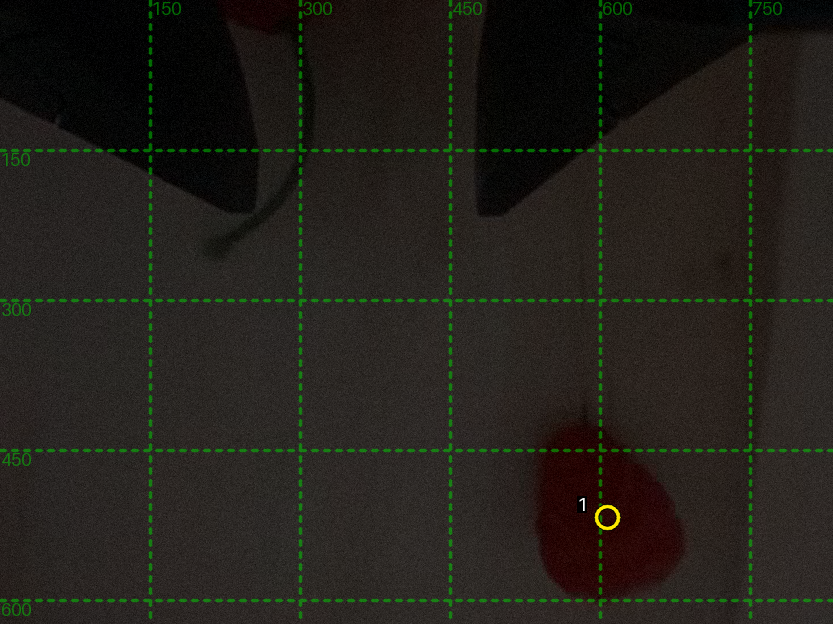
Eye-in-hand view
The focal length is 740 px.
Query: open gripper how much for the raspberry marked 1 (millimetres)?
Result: 22 millimeters
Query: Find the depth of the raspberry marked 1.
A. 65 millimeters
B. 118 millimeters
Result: B
